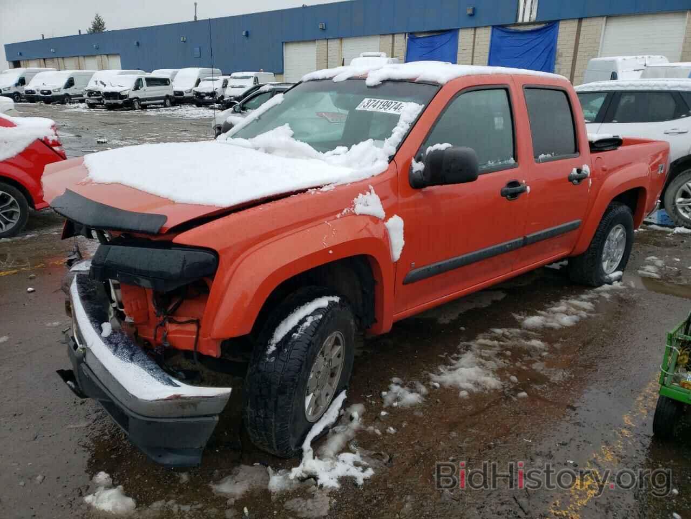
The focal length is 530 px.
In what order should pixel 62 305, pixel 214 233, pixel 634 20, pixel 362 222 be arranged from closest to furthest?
pixel 214 233 < pixel 362 222 < pixel 62 305 < pixel 634 20

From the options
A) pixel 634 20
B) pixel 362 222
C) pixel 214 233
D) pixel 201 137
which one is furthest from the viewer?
pixel 634 20

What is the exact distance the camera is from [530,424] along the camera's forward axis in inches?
115

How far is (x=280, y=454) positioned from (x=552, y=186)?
2712 mm

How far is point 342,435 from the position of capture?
2.75 metres

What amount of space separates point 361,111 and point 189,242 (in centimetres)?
162

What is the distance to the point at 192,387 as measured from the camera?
2045mm

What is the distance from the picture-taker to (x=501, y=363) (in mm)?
3562

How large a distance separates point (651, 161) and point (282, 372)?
443 cm

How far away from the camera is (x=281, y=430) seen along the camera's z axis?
2.38 meters

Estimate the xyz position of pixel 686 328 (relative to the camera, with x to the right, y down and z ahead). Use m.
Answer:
(1.86, 0.38, 2.88)

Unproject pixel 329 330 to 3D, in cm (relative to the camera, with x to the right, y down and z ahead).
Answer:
(-8, 33, 249)

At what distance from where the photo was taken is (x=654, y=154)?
5.06m

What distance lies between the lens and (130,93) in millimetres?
26938

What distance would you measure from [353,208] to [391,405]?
47.1 inches

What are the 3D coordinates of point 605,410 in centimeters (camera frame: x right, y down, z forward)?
(152, 88, 309)

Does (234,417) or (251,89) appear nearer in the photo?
(234,417)

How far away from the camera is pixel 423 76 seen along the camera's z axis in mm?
3236

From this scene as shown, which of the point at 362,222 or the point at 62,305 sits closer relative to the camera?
the point at 362,222

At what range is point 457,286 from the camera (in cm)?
347

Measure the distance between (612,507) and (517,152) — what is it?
7.27ft

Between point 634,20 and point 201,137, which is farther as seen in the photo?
point 634,20

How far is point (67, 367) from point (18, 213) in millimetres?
3500
